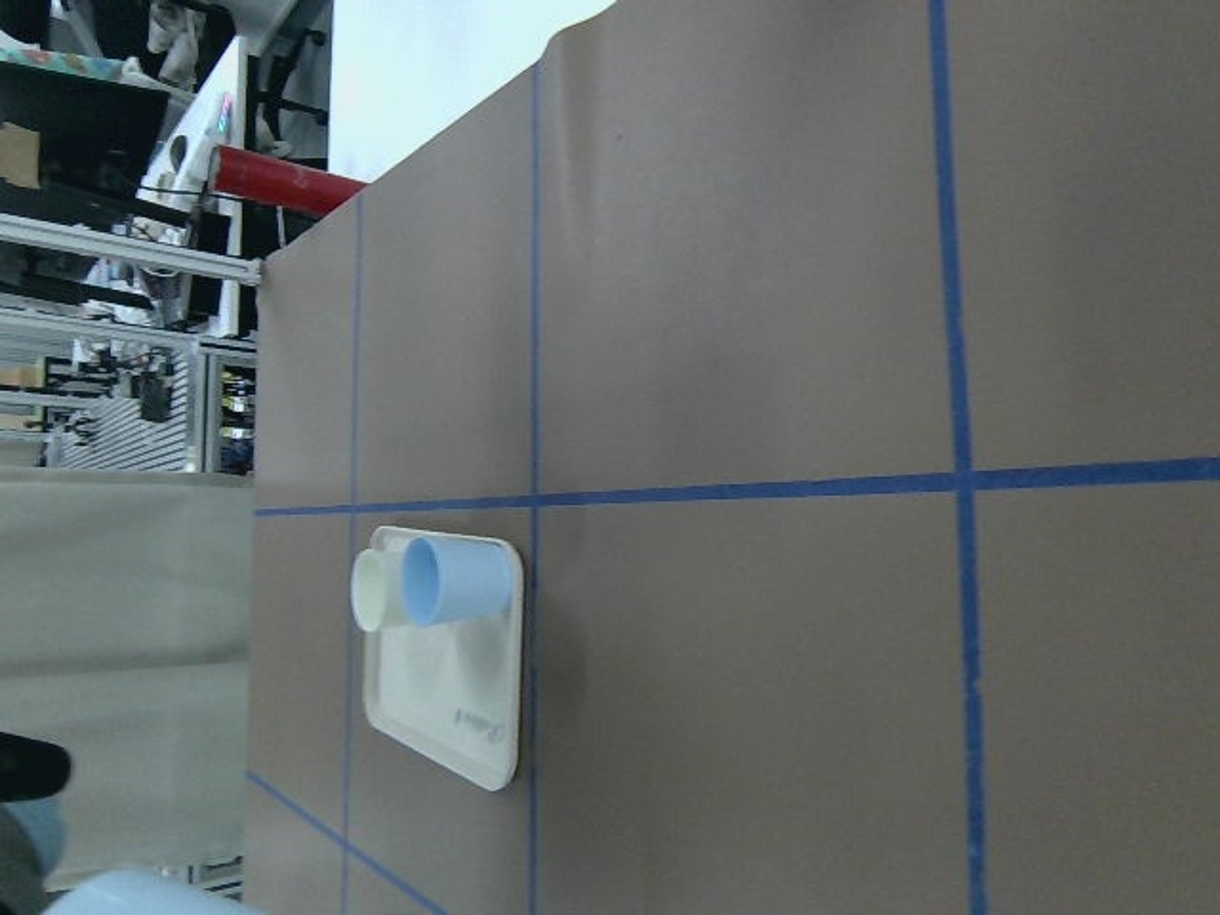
**Question:** Estimate the physical length of the light-blue cup seen at (454, 580) from the picture. [millimeters]
**Answer:** 96 mm

**Question:** Please work out how wide the light-blue cup seen at (454, 580) is. [millimeters]
**Answer:** 68 mm

**Question:** In this picture, how far from the camera is the light-blue cup seen at (454, 580)? [millimeters]
**Answer:** 723 mm

